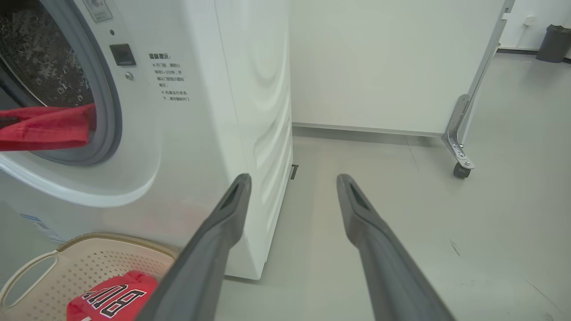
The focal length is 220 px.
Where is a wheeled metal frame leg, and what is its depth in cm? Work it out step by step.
Location: (461, 108)
Opposite edges: (455, 105), (460, 177)
Size in pixels = √((460 - 455)² + (177 - 105)²) = 72 px
Physical size ≈ 24.9 cm
Distance from the camera = focal length × physical size / size in pixels = 220 × 24.9 / 72 = 76.1 cm
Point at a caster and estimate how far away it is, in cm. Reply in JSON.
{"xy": [461, 172], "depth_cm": 69.2}
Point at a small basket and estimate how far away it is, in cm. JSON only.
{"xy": [98, 257], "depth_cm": 44.4}
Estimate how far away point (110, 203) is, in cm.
36.5
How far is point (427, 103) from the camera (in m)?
0.739
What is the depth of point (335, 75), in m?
0.748
